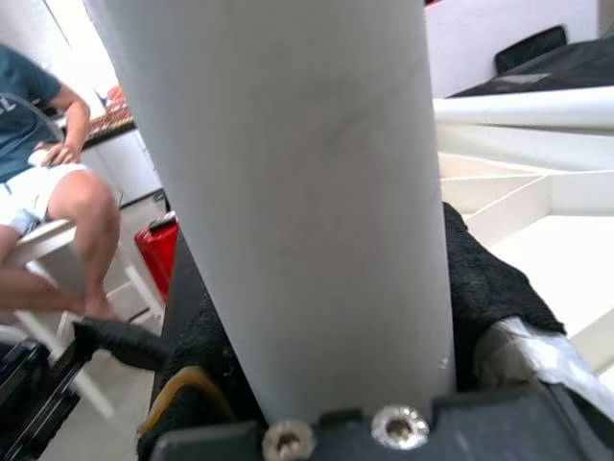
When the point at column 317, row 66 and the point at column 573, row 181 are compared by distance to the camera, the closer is the point at column 317, row 66.
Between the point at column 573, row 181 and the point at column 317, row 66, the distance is 12.7 in.
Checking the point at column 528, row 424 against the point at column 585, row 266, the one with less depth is the point at column 528, row 424.
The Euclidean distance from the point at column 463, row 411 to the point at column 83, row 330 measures 8.6 in.
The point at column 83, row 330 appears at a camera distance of 8.5 in.
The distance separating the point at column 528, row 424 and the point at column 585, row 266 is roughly 9.1 in.
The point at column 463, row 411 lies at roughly 2.4 in from the camera.
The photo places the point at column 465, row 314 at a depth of 2.5 in.
